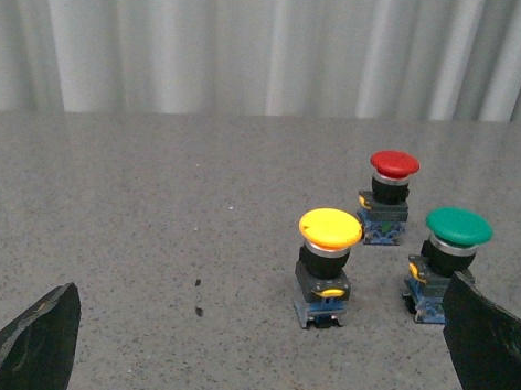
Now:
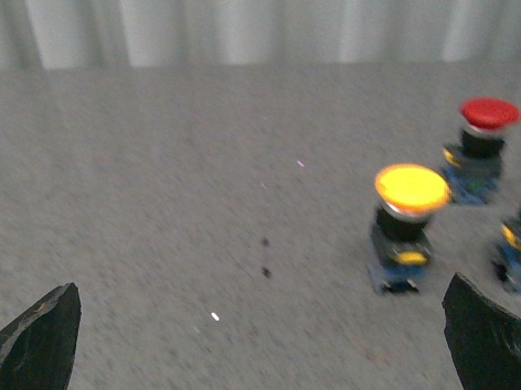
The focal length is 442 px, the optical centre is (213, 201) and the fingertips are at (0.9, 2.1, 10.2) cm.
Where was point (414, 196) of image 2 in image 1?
[333, 235]
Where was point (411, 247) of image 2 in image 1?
[332, 283]
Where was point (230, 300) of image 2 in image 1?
[163, 340]
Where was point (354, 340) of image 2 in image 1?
[283, 374]
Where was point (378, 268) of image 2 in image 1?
[303, 304]
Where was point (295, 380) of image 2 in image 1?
out of view
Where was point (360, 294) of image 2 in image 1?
[287, 330]
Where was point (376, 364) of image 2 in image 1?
out of view
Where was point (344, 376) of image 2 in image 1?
out of view
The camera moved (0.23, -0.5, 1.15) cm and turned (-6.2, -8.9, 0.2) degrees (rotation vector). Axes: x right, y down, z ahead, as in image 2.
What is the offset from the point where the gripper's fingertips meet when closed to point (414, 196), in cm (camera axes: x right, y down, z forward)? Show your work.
Same point in image 1: (333, 235)
Lens distortion: small
Without the rotation = (333, 235) rotated by (6.2, 8.9, -0.2) degrees = (410, 187)
Parallax in y = 187 - 196 = -9 px, too small to triangulate
Estimated depth ≈ 23.9 cm
Right of the camera = (x - centre x) · depth / focal length = (414 - 213) · 23.9 / 442 = 10.9 cm
Down from the camera = (y - centre y) · depth / focal length = (196 - 201) · 23.9 / 442 = -0.3 cm
Offset = (right, down, depth) - fingertips = (10.9, -0.3, 23.9) - (0.9, 2.1, 10.2) = (10.0, -2.4, 13.7) cm
Between the fingers? no
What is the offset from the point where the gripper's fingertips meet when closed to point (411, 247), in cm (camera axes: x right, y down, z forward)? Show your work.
Same point in image 1: (332, 283)
Lens distortion: small
Without the rotation = (332, 283) rotated by (6.2, 8.9, -0.2) degrees = (407, 237)
Parallax in y = 237 - 247 = -10 px
Pixels from centre = 237 - 201 = 36 px
Depth = (focal length · move down - pixels from centre · move ahead) / parallax = (442 · (-0.5) - 36 · 1.15) / (-10) = (-221 - 41.4) / (-10) = -262.4 / (-10) = 26.2 cm
Right of the camera = (x - centre x) · depth / focal length = (411 - 213) · 26.2 / 442 = 11.7 cm
Down from the camera = (y - centre y) · depth / focal length = (247 - 201) · 26.2 / 442 = 2.7 cm
Offset = (right, down, depth) - fingertips = (11.7, 2.7, 26.2) - (0.9, 2.1, 10.2) = (10.8, 0.6, 16.0) cm
Between the fingers? no
